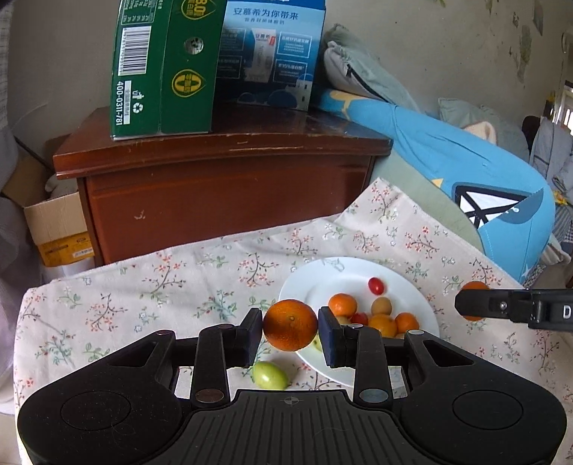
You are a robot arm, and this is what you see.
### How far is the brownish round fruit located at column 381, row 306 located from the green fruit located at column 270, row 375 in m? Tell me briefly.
0.159 m

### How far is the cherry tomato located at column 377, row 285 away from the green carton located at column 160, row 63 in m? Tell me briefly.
Straight line: 0.368 m.

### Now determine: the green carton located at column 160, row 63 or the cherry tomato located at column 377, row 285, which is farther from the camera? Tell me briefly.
The cherry tomato is deeper.

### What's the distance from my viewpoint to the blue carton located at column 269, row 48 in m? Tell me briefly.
Estimated at 0.473 m.

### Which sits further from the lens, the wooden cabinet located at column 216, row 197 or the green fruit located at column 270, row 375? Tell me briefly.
The wooden cabinet is more distant.

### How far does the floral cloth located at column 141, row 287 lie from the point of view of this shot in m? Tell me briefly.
About 0.309 m from the camera.

